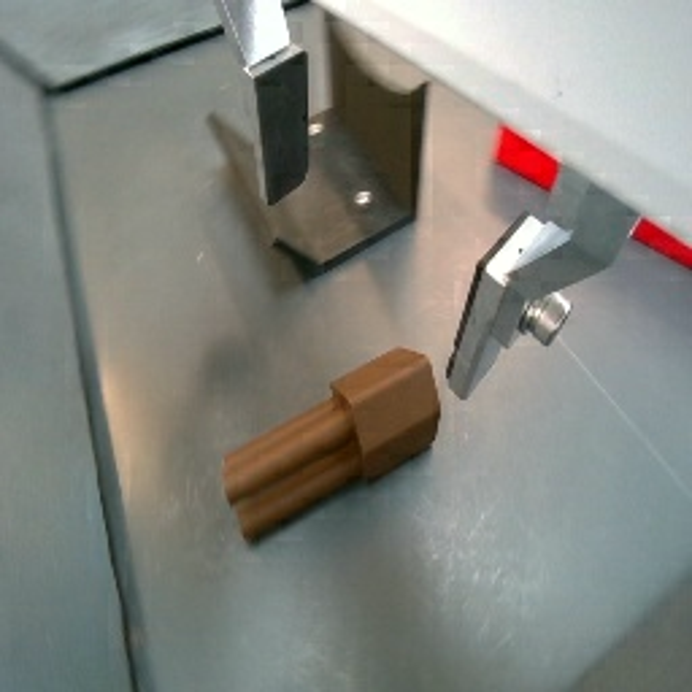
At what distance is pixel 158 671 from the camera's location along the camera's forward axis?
178mm

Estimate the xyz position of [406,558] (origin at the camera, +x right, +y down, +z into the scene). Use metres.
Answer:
(0.032, 0.072, 0.194)

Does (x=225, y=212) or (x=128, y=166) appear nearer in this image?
(x=225, y=212)

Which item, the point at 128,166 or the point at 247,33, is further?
the point at 128,166

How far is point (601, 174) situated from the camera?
6.2cm

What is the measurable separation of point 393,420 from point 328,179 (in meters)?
0.17

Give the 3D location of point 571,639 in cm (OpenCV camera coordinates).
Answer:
(9.8, 9.1, 17.5)

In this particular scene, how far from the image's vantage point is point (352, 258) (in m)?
0.28

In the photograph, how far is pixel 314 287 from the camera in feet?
0.89

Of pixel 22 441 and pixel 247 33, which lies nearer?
pixel 247 33

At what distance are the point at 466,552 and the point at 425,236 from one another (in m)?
0.16

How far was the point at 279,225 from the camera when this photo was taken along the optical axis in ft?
0.84

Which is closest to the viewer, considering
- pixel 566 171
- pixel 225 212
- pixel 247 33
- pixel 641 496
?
pixel 566 171

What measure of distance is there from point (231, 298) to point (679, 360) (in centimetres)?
26.4

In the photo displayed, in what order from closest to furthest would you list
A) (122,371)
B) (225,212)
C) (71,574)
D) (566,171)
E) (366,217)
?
(566,171) → (71,574) → (122,371) → (366,217) → (225,212)

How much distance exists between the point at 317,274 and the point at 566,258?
0.643ft

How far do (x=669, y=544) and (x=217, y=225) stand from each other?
29.5 centimetres

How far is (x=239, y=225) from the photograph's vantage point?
0.997 ft

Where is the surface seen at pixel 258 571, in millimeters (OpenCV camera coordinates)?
(-37, 77, 195)

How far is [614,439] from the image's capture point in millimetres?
215

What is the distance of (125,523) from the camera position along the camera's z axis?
209 mm

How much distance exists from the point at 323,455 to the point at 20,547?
5.00 inches

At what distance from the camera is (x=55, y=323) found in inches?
9.76
